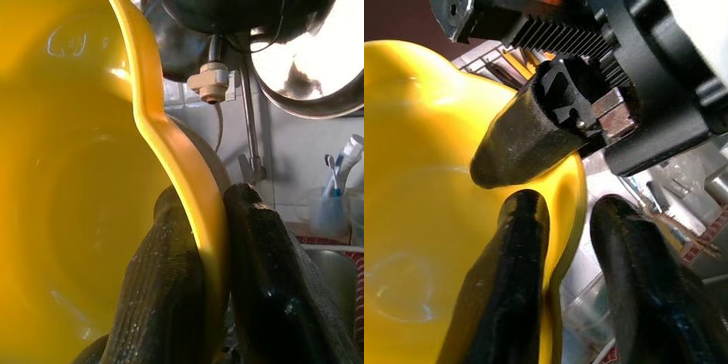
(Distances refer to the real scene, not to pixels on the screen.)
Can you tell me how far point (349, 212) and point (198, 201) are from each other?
0.520 metres

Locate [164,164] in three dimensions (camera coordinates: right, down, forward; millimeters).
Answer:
(-4, -4, 64)

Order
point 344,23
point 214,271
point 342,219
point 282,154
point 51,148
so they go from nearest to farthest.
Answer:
point 214,271 → point 51,148 → point 344,23 → point 342,219 → point 282,154

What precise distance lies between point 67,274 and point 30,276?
0.017 metres

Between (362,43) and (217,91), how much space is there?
0.694 feet

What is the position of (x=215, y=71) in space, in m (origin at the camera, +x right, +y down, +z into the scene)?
(0.049, -0.162, 0.440)

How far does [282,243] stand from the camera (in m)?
0.061

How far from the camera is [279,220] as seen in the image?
0.069 metres

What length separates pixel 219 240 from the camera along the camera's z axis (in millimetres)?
66

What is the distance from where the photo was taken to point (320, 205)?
21.42 inches

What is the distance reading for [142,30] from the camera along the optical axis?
2.92 inches

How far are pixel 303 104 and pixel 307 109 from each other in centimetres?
1.3

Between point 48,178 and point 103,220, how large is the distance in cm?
3.4

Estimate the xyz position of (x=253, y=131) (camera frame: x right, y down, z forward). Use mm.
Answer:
(142, -101, 607)

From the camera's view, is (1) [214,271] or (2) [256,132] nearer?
(1) [214,271]

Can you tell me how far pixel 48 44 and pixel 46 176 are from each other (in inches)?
2.44

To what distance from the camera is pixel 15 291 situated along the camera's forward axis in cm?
14.7

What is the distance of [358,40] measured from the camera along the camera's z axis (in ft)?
1.383

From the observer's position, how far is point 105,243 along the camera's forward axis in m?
0.151

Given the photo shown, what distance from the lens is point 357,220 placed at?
0.483 meters

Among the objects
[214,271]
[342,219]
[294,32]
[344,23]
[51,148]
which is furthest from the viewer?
[342,219]

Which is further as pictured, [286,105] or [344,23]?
[286,105]
